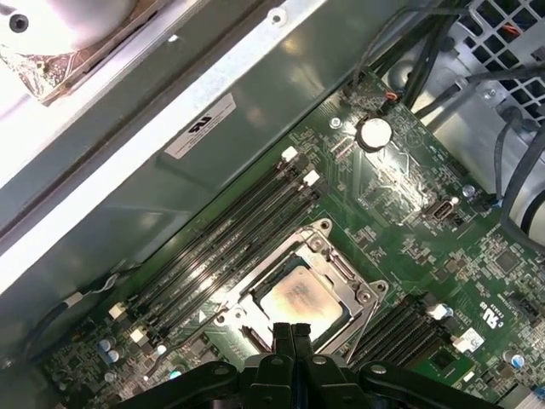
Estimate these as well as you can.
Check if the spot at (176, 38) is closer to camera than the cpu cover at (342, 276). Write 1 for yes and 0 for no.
1
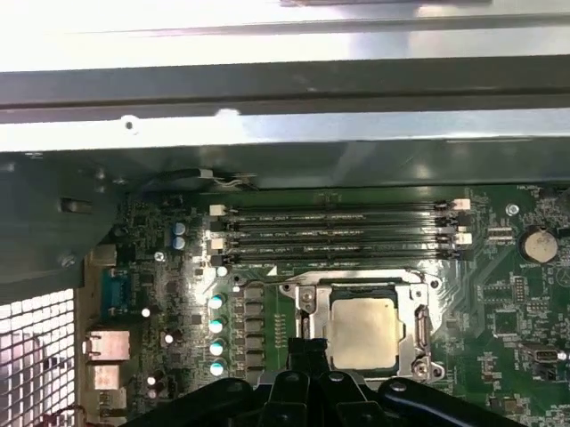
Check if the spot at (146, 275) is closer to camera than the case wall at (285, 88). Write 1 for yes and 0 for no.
0
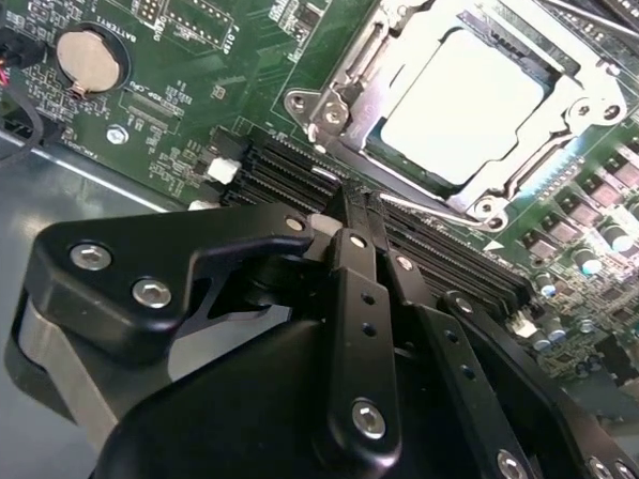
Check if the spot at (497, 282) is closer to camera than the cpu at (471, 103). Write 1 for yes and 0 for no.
0
